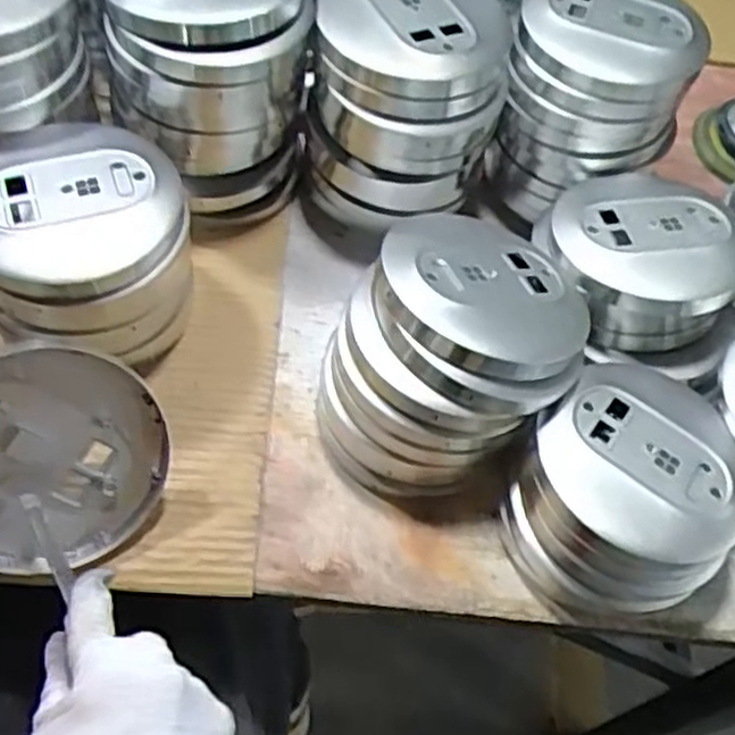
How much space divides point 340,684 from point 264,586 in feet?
2.156

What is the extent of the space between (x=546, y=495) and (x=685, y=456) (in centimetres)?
8.8

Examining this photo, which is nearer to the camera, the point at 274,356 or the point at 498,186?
the point at 274,356

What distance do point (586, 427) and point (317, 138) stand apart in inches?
11.66

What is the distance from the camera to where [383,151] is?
23.02 inches

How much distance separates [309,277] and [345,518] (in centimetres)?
19.9

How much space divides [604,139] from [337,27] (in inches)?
8.19

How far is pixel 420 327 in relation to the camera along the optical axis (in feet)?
1.598

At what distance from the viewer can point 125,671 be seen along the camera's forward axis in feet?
1.283

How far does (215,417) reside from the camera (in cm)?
56.9

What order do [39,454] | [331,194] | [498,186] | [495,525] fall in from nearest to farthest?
[39,454]
[495,525]
[331,194]
[498,186]

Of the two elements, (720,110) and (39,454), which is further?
(720,110)

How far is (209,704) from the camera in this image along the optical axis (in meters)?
0.408

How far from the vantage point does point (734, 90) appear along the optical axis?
80.2 cm

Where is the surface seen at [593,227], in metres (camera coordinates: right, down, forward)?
(0.156, -0.096, 0.574)

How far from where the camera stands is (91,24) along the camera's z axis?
0.630 metres

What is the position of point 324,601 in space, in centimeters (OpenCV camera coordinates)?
(-2.7, 14.5, 52.7)

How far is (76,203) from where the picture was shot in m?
0.513

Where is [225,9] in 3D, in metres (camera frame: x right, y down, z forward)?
(-0.089, -0.224, 0.515)

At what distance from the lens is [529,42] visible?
591 mm

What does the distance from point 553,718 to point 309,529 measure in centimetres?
75.5

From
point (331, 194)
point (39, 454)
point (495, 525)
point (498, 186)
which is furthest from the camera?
point (498, 186)

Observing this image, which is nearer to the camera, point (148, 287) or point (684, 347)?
point (148, 287)
